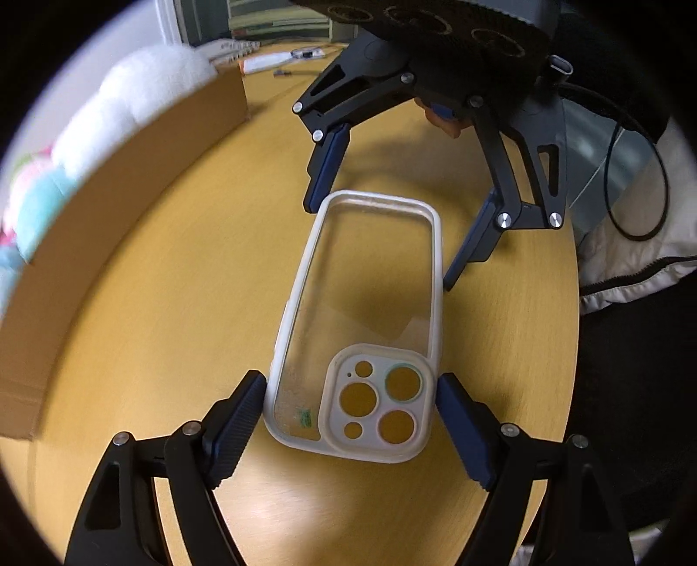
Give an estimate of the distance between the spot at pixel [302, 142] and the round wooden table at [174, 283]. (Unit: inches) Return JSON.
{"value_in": 7.2}

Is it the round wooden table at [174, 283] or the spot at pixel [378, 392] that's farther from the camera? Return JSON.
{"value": "round wooden table at [174, 283]"}

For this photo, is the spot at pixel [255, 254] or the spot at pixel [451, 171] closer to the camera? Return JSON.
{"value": "spot at pixel [255, 254]"}

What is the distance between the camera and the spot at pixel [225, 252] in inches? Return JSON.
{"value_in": 7.1}

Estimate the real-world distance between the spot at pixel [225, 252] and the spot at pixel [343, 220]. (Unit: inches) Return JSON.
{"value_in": 3.6}

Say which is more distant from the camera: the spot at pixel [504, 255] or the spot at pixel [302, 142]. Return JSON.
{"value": "spot at pixel [302, 142]"}

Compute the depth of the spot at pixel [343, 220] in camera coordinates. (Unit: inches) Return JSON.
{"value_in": 7.6}

